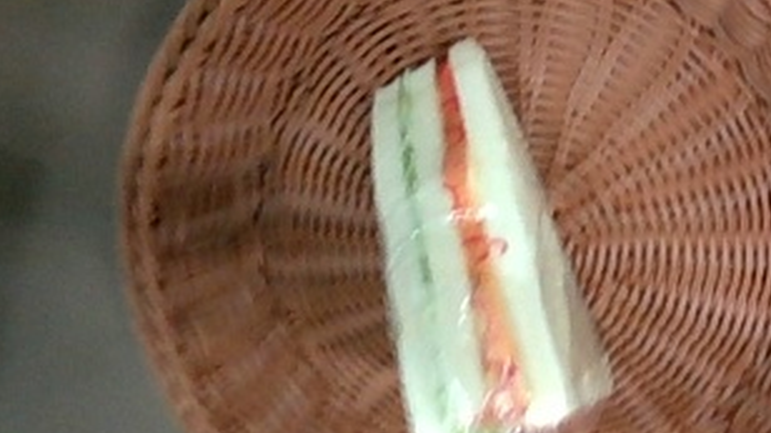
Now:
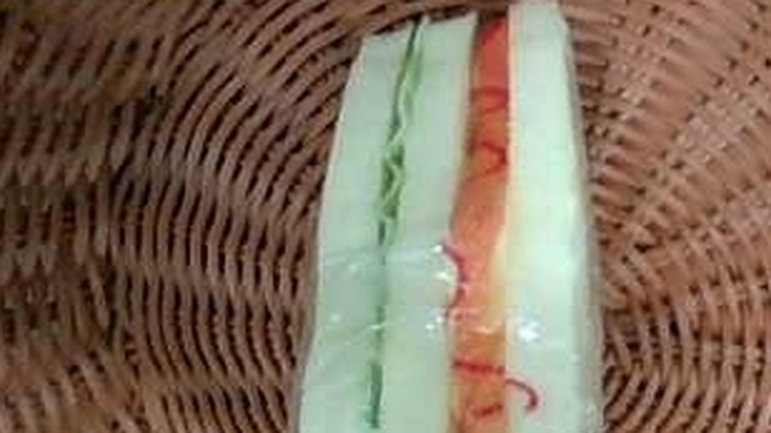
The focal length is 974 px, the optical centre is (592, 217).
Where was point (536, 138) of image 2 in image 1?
[478, 116]
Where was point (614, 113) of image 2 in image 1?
[529, 93]
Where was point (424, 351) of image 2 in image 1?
[444, 238]
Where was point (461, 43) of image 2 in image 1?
[429, 78]
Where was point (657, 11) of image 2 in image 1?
[536, 28]
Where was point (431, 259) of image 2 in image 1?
[438, 191]
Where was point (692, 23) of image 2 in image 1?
[559, 29]
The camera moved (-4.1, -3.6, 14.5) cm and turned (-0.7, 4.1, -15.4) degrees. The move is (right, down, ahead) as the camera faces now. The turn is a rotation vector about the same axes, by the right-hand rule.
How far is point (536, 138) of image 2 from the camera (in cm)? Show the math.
In image 1: (478, 116)
Lens distortion: small
Corrected for the turn = (478, 116) rotated by (0.7, -4.1, 15.4) degrees = (440, 67)
Parallax in x = 440 - 536 = -96 px
Pixels from centre = 440 - 592 = -152 px
Depth = (focal length * move right - pixels from centre * move ahead) / parallax = (974 * (-4.1) - (-152) * 14.5) / (-96) = (-3993.4 - (-2204)) / (-96) = -1789.4 / (-96) = 18.6 cm
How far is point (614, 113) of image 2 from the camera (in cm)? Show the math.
In image 1: (529, 93)
Lens distortion: small
Corrected for the turn = (529, 93) rotated by (0.7, -4.1, 15.4) degrees = (496, 59)
Parallax in x = 496 - 614 = -118 px
Pixels from centre = 496 - 592 = -96 px
Depth = (focal length * move right - pixels from centre * move ahead) / parallax = (974 * (-4.1) - (-96) * 14.5) / (-118) = (-3993.4 - (-1392)) / (-118) = -2601.4 / (-118) = 22.0 cm
